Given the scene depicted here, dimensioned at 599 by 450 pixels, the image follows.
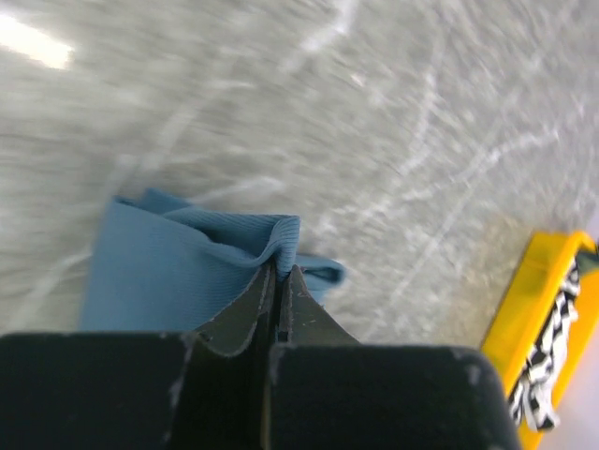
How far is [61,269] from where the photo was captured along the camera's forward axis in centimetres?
22.2

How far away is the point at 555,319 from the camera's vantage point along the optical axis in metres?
0.566

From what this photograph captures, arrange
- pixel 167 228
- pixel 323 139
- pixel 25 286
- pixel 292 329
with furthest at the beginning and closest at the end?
pixel 323 139 > pixel 25 286 > pixel 167 228 > pixel 292 329

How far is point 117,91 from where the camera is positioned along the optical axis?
8.33 inches

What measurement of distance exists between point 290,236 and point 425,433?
0.118 m

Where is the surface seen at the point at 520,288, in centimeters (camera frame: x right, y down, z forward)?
(32.6, 8.9, 53.2)

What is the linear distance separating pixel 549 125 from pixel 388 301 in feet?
1.081

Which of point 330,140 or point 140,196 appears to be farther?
point 330,140

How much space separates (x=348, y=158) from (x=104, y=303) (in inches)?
8.47

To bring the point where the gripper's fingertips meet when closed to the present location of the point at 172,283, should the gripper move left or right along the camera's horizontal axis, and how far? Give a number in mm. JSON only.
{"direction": "left", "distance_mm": 59}

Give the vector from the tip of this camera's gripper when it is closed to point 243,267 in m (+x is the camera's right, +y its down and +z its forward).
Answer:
(-0.017, 0.000, 0.008)

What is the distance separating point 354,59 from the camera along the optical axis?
29.1cm

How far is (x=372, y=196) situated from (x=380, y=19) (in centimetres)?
14.8

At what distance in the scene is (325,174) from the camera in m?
0.308

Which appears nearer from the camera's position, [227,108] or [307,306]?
[307,306]

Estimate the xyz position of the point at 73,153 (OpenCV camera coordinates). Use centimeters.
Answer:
(-12.9, -4.3, 20.8)

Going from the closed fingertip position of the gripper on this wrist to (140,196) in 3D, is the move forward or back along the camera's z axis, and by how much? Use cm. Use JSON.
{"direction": "forward", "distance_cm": 8.6}

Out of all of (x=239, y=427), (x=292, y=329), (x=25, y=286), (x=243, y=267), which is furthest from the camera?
(x=25, y=286)

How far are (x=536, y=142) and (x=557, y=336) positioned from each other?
1.036 ft

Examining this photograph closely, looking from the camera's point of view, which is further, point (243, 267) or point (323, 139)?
point (323, 139)

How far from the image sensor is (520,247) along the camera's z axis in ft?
1.752

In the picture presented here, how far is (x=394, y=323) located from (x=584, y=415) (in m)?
0.482

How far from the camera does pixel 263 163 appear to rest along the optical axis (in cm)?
27.5

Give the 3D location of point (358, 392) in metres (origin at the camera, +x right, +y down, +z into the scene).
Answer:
(0.005, 0.014, 0.031)

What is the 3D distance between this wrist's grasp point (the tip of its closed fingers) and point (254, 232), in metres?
0.035

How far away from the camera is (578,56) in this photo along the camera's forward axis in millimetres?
472

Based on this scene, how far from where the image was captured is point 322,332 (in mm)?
80
